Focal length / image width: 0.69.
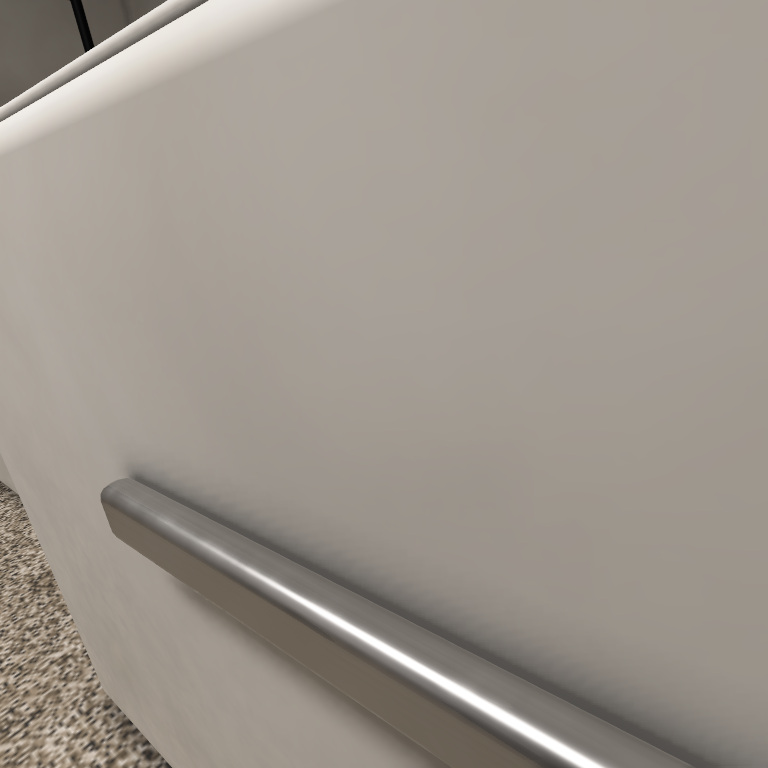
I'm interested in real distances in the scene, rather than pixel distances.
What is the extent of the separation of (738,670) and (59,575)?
35.07 inches

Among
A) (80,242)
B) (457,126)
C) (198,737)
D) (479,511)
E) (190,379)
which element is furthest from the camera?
(198,737)

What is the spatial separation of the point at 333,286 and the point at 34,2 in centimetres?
397.5

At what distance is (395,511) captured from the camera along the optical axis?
237 mm

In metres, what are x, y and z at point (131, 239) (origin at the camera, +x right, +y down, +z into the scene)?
(-0.141, -0.081, 0.301)

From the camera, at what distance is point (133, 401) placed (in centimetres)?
38.2

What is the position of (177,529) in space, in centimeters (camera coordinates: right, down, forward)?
(-13.5, 9.5, 35.0)

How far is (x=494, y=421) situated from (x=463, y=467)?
2.6cm

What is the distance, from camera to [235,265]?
0.812ft

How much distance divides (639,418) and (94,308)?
13.83 inches

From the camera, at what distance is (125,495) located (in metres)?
0.401

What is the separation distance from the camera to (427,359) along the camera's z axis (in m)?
0.194

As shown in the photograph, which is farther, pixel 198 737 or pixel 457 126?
pixel 198 737

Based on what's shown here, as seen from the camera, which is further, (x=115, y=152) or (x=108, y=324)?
(x=108, y=324)

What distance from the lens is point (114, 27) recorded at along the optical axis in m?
3.318

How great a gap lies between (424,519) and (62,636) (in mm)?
1185

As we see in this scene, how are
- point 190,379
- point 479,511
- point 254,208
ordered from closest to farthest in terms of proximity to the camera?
point 479,511, point 254,208, point 190,379

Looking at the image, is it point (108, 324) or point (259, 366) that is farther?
point (108, 324)

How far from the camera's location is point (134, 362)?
0.357m

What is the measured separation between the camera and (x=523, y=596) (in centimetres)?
20.5

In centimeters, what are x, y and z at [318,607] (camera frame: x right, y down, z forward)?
(-3.2, 11.1, 26.7)

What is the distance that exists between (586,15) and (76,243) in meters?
0.333

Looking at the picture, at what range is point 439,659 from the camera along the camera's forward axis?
0.227 meters
